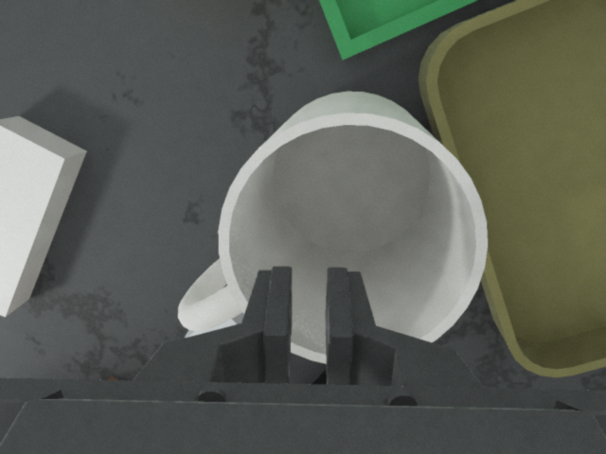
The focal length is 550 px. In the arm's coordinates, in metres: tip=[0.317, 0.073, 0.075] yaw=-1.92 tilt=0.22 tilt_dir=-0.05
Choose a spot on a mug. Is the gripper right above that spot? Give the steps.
Mug: pixel (348, 222)
Where the gripper would land: (325, 201)
Gap right in the image ≈ 0.011 m
Gap up in the image ≈ -0.010 m
Image right, in the arm's axes = (cos(yaw), sin(yaw)) = (cos(-1.92), sin(-1.92)) = (-0.342, -0.940)
Image up, in the arm's axes = (-sin(yaw), cos(yaw)) = (0.940, -0.342)
Move = gap right * image right + gap up * image up = 0.011 * (-0.342, -0.940) + (-0.010) * (0.940, -0.342) = (-0.013, -0.007) m
New position = tip + move = (0.317, 0.073) + (-0.013, -0.007) = (0.304, 0.066) m
Distance to move = sqrt((-0.013)^2 + (-0.007)^2) = 0.015 m
Lined up (within 0.02 m)? 0.015 < 0.02, so yes
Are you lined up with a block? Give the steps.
Block: pixel (30, 202)
Where the gripper would land: (325, 201)
Gap right in the image ≈ -0.127 m
Gap up in the image ≈ -0.002 m
Image right, in the arm's axes = (cos(yaw), sin(yaw)) = (cos(-1.92), sin(-1.92)) = (-0.342, -0.940)
Image up, in the arm's axes = (-sin(yaw), cos(yaw)) = (0.940, -0.342)
Move = gap right * image right + gap up * image up = -0.127 * (-0.342, -0.940) + (-0.002) * (0.940, -0.342) = (0.042, 0.120) m
New position = tip + move = (0.317, 0.073) + (0.042, 0.120) = (0.359, 0.193) m
Distance to move = sqrt(0.042^2 + 0.120^2) = 0.127 m
Lined up (within 0.02 m)? 0.127 >= 0.02, so no
